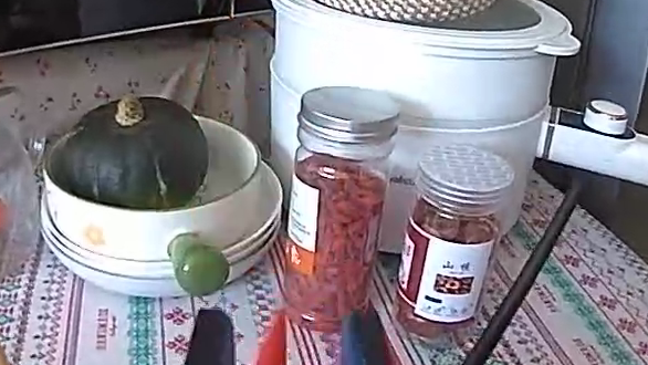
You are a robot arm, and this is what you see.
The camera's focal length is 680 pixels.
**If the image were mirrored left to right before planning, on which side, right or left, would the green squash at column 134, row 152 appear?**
Right

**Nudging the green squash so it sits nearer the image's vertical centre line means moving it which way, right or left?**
Right

